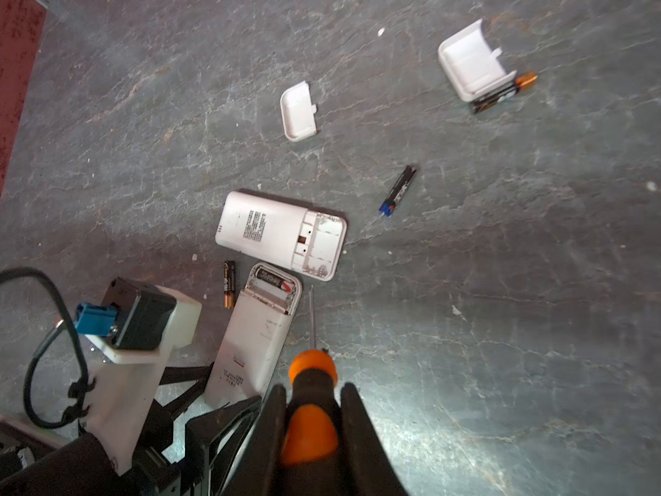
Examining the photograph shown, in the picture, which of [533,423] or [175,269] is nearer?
[533,423]

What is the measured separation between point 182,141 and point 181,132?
0.013m

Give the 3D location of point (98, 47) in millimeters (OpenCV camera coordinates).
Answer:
(-382, -308, 421)

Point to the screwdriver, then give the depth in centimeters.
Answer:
[312,365], 9.3 centimeters

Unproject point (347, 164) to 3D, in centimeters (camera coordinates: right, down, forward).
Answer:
(1.4, -7.3, 25.9)

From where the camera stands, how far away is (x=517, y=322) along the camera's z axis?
204mm

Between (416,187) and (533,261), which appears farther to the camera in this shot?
(416,187)

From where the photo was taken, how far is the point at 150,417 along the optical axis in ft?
0.558

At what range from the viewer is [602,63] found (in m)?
0.212

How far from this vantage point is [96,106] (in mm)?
397

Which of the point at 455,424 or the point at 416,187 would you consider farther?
the point at 416,187

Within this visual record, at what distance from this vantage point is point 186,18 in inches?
14.23

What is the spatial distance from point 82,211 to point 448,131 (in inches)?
18.63

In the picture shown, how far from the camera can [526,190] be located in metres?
0.214

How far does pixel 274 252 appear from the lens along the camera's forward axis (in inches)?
9.80

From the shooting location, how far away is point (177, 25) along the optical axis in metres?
0.366

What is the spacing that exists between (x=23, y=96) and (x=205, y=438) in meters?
0.770

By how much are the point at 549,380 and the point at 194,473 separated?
0.232 metres
